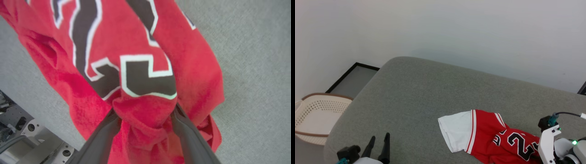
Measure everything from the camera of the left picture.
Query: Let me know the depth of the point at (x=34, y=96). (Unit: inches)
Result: 4.9 inches
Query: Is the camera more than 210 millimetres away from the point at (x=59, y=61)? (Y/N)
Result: N
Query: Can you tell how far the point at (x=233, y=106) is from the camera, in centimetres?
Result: 13.2 centimetres
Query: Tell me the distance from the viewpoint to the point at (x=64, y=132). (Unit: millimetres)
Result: 137 millimetres
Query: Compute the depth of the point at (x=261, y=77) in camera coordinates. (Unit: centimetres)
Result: 13.0 centimetres
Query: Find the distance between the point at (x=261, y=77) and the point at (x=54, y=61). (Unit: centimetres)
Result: 23.3 centimetres
